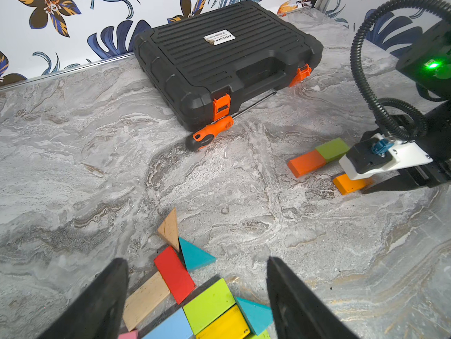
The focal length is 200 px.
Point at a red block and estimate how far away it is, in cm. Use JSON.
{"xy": [173, 274], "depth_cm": 27.1}
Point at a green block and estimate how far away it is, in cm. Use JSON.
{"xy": [208, 305], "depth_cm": 25.5}
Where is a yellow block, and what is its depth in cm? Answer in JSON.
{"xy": [222, 329], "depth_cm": 24.3}
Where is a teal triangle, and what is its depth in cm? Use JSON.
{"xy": [194, 254], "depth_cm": 28.1}
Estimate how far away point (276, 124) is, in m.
0.426
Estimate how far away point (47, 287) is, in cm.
27.4
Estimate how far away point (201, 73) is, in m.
0.400
